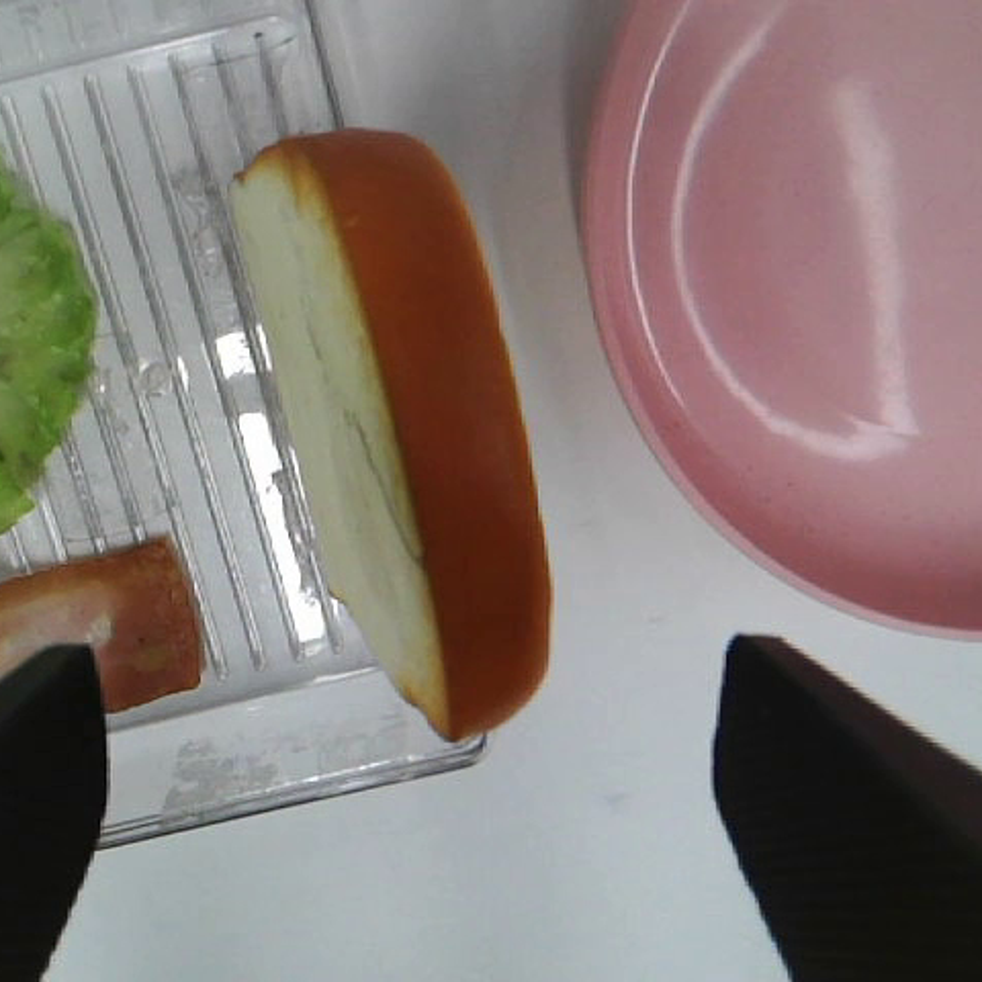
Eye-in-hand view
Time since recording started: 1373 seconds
Before approaching the round pink plate @ (862,287), how far must I move horizontally and vertically to be lined up? No need to be exact. 5 inches right, then 1 inch up
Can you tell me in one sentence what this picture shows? Two dark gripper fingers reach over a white surface where a clear ridged tray holds a piece of bread bun, some green lettuce and what looks like a strip of bacon, next to a round pink dish.
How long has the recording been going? 1373 seconds
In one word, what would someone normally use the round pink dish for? Serving
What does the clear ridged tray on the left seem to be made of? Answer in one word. Plastic
